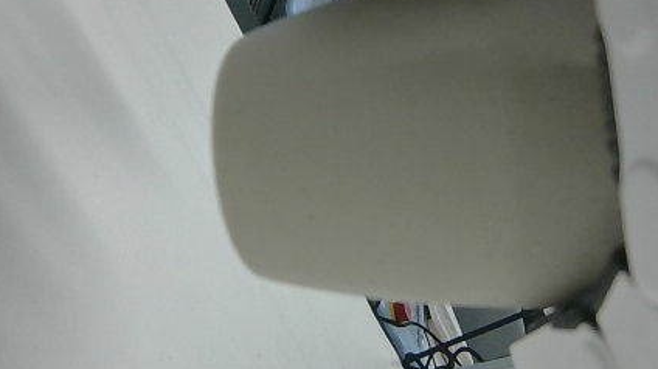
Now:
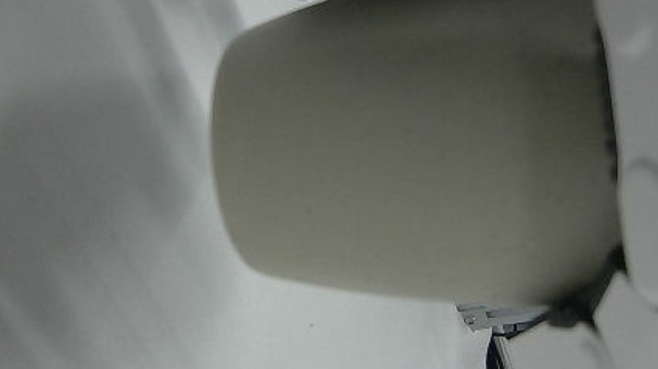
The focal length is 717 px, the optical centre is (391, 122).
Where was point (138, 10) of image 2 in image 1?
[9, 278]
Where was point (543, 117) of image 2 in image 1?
moved
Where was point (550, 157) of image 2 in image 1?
moved
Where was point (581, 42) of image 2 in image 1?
moved
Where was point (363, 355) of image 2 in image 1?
out of view
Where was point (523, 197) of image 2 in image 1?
moved
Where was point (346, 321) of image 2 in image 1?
out of view
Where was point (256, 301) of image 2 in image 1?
out of view
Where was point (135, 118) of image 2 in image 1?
out of view
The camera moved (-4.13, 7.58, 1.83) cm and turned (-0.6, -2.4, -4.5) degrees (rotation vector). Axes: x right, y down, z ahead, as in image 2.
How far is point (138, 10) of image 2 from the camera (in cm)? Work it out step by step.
Same point in image 1: (9, 278)
Lens distortion: small
With the camera's turn undone = (9, 278) rotated by (0.6, 2.4, 4.5) degrees = (37, 238)
Disparity in y = 238 - 10 = 228 px
Pixels from centre = 238 - 122 = 116 px
Depth = (focal length * move down - pixels from centre * move ahead) / disparity = (717 * 7.58 - 116 * 1.83) / 228 = (5434.86 - 212.28) / 228 = 5222.58 / 228 = 22.9 cm
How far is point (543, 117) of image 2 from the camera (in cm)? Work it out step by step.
Same point in image 1: it moved, so can't triangulate
Depth: about 10.2 cm
